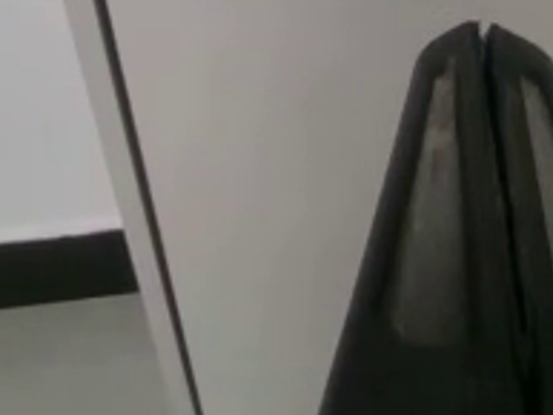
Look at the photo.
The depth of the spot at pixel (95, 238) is 74.9 cm.
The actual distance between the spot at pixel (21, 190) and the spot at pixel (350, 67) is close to 46.6 cm.
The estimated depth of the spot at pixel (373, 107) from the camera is 31.2 cm.
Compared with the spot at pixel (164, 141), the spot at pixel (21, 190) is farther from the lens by 40.1 cm.
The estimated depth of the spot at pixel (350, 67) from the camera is 29.9 cm.
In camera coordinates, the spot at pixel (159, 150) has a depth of 31.6 cm.
